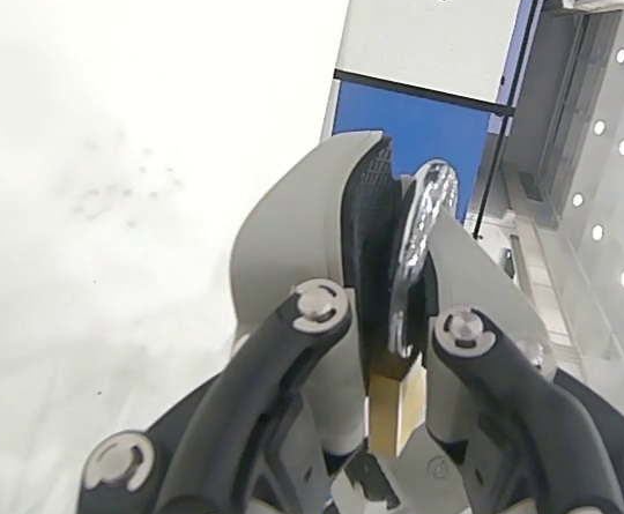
depth check: the spot at x=72, y=266 beyond the spot at x=622, y=171?
No

Estimate depth: the spot at x=29, y=261. (Unit: inches) No need to be exact.
9

Is the separation between the spot at x=197, y=139 and the camera under 8 inches?
No

Who's farther from the camera here, the spot at x=377, y=1 or the spot at x=132, y=317?
spot at x=377, y=1

